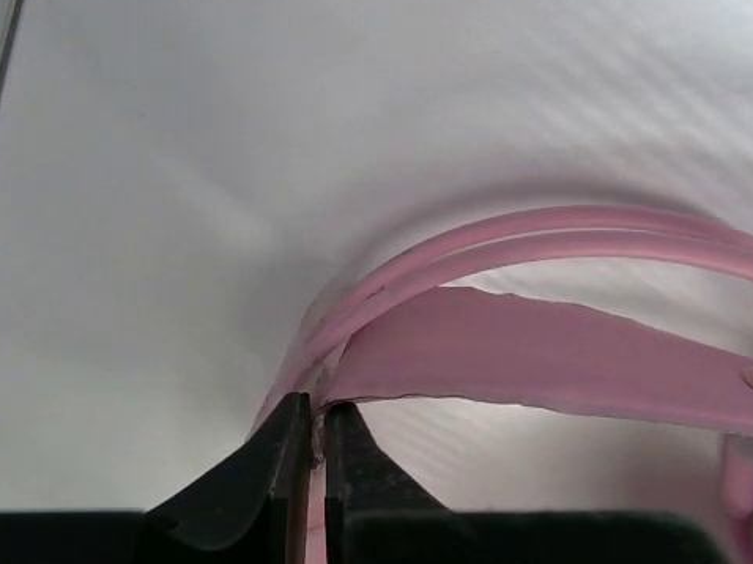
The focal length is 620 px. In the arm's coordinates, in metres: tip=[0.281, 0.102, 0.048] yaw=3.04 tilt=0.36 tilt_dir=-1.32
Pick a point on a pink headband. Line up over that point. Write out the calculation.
Pink headband: at (413, 337)
Spot straight below the gripper: (334, 349)
Error right in the image ≈ 0.022 m
Error up in the image ≈ 0.012 m
Image right, in the arm's axes = (cos(yaw), sin(yaw)) = (cos(3.04), sin(3.04)) = (-0.995, 0.101)
Image up, in the arm's axes = (-sin(yaw), cos(yaw)) = (-0.101, -0.995)
Move = error right · image right + error up · image up = 0.022 · (-0.995, 0.101) + 0.012 · (-0.101, -0.995) = (-0.023, -0.010) m
Goal = tip + move = (0.281, 0.102) + (-0.023, -0.010) = (0.258, 0.092) m
Distance to move = √((-0.023)² + (-0.010)²) = 0.025 m
Lined up to begin with (within 0.02 m)? 0.025 ≥ 0.02, so no
